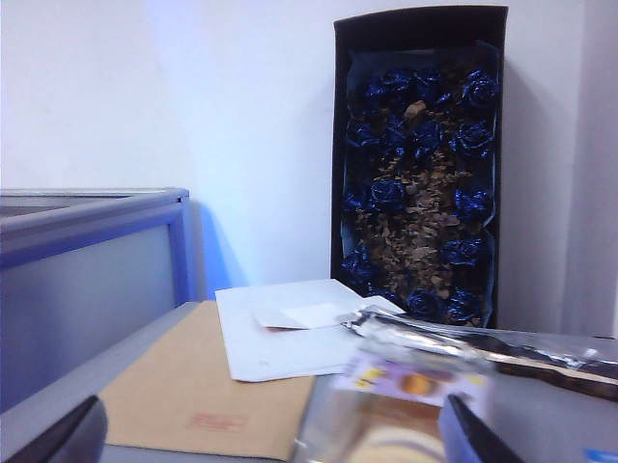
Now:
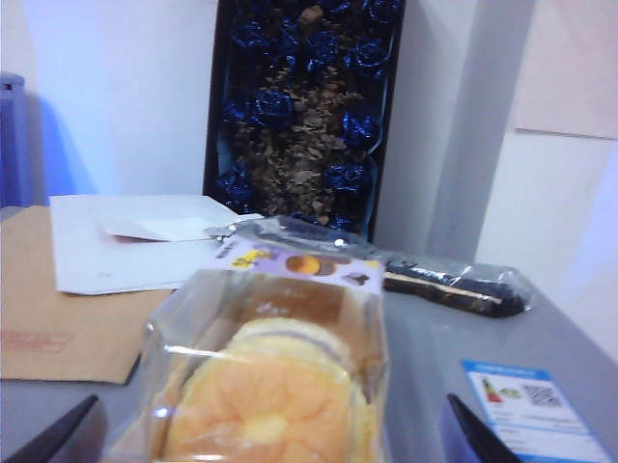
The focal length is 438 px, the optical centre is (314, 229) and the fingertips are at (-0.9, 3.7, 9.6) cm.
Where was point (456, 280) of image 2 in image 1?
[578, 363]
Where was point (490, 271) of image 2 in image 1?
[614, 352]
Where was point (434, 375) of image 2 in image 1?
out of view
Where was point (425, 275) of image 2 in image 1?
[547, 358]
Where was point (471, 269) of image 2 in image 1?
[594, 351]
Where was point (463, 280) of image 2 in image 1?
[585, 363]
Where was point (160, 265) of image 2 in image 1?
[304, 353]
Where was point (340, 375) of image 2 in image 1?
out of view
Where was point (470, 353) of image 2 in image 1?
[595, 442]
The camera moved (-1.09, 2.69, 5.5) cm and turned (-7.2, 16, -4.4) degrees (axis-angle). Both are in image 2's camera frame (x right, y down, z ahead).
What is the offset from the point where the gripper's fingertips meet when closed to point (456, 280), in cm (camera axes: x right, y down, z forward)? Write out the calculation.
Match in image 1: (578, 363)
Lens distortion: small
Corrected for the turn = (578, 363) rotated by (7.2, -16, 4.4) degrees = (420, 306)
Disparity in x = 420 − 456 = -36 px
Pixels from centre = 420 − 314 = 106 px
Depth = (focal length × move right − pixels from centre × move ahead) ÷ disparity = (438 × (-1.09) − 106 × 5.5) ÷ (-36) = (-477.42 − 583) ÷ (-36) = -1060.42 ÷ (-36) = 29.5 cm
Right of the camera = (x − centre x) × depth ÷ focal length = (456 − 314) × 29.5 ÷ 438 = 9.6 cm
Down from the camera = (y − centre y) × depth ÷ focal length = (280 − 229) × 29.5 ÷ 438 = 3.4 cm
From the fingertips = (right, down, depth) − fingertips = (9.6, 3.4, 29.5) − (-0.9, 3.7, 9.6) = (10.5, -0.3, 19.9) cm
Between the fingers? no
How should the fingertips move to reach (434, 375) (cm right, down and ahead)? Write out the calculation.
Match in image 1: out of view, so can't triangulate
Depth ≈ 21.4 cm
Right of the camera = (x − centre x) × depth ÷ focal length = (434 − 314) × 21.4 ÷ 438 = 5.9 cm
Down from the camera = (y − centre y) × depth ÷ focal length = (375 − 229) × 21.4 ÷ 438 = 7.1 cm
From the fingertips = (right, down, depth) − fingertips = (5.9, 7.1, 21.4) − (-0.9, 3.7, 9.6) = (6.8, 3.4, 11.8) cm
Between the fingers? no
